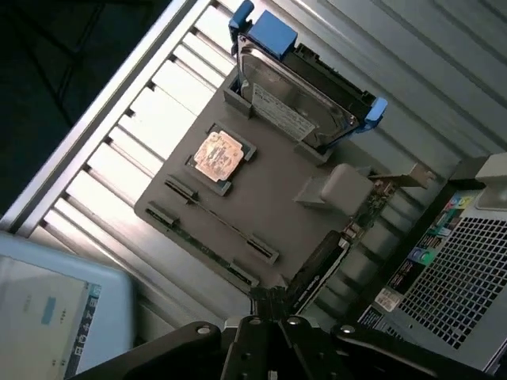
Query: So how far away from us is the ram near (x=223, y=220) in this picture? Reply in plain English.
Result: The ram near (x=223, y=220) has a depth from the camera of 0.346 metres.
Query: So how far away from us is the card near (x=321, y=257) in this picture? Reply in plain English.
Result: The card near (x=321, y=257) has a depth from the camera of 0.288 metres.
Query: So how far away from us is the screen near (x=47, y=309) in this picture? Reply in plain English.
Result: The screen near (x=47, y=309) has a depth from the camera of 0.316 metres.
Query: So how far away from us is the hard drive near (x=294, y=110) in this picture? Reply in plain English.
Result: The hard drive near (x=294, y=110) has a depth from the camera of 0.249 metres.
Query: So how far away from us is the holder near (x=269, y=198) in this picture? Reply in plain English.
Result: The holder near (x=269, y=198) has a depth from the camera of 0.347 metres.
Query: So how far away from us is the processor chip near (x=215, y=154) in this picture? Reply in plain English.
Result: The processor chip near (x=215, y=154) has a depth from the camera of 0.333 metres.
